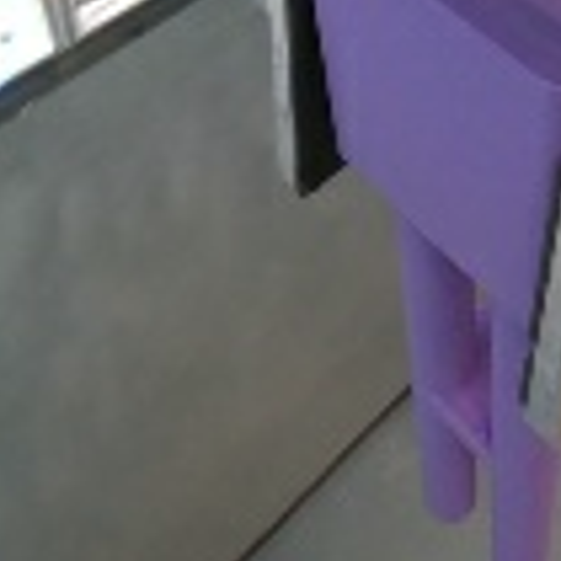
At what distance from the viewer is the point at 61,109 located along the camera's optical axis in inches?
17.69

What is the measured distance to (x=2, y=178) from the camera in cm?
43.3

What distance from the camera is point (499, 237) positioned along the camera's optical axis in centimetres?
13.5

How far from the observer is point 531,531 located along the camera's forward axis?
193mm

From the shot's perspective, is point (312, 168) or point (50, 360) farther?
point (50, 360)

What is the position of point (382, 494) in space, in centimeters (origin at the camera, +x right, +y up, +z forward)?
(6.0, -9.4, 48.2)

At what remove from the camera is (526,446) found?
171mm

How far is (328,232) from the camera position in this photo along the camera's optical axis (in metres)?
0.504

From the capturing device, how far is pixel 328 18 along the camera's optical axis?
0.141 meters

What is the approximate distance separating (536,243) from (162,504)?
345 millimetres

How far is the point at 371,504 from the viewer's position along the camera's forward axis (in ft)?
1.567

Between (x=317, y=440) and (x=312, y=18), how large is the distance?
357 millimetres

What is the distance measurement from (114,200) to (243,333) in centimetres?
8.6

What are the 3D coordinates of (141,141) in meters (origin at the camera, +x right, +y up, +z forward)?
(-0.072, 0.053, 0.464)

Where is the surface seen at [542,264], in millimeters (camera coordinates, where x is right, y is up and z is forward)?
(41, 2, 130)

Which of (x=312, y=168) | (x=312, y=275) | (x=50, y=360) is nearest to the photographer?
(x=312, y=168)

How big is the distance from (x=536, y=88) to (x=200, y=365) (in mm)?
357

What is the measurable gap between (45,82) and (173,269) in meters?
0.094

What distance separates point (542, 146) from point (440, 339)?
69mm

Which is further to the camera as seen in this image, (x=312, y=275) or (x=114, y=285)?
(x=312, y=275)

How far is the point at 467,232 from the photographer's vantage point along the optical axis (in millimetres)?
141

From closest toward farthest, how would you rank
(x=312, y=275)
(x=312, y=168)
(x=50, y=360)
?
(x=312, y=168) < (x=50, y=360) < (x=312, y=275)

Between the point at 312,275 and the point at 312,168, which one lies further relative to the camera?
the point at 312,275
